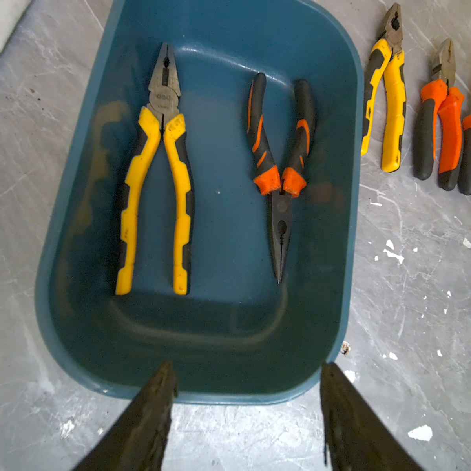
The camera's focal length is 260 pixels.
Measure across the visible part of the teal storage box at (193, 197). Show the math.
Physical size ≈ 16.5 cm
Endpoints: (59, 188), (356, 208)
Size in pixels = √((356 - 59)² + (208 - 188)²) = 298 px
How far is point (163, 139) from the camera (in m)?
0.205
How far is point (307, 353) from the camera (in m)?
0.163
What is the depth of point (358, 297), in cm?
23.4
